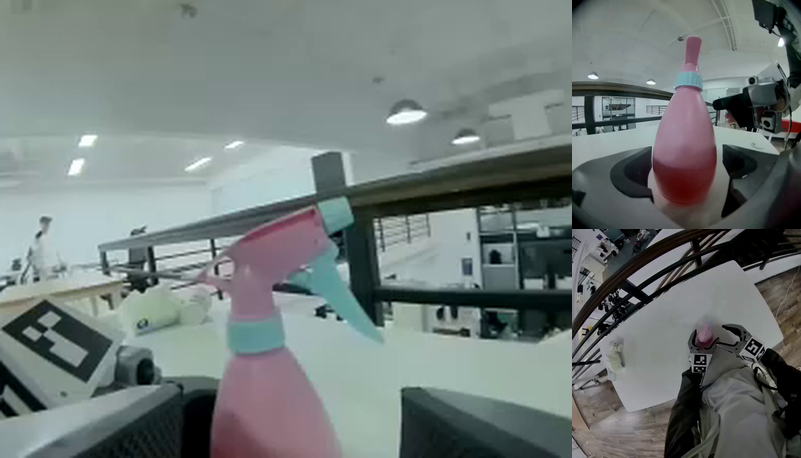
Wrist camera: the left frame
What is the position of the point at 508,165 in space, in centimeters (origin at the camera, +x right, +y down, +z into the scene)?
(35.5, -10.3, 44.0)

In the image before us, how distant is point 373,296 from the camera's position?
65.9 cm

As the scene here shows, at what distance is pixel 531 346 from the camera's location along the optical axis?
1.160 ft

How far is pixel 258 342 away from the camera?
14.7 centimetres

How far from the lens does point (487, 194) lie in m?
0.478

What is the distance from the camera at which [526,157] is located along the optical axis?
1.373 feet

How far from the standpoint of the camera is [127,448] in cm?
5.9

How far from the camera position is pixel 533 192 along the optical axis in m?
0.425

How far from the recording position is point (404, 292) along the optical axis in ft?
2.051

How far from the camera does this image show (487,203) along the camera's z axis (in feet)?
1.596
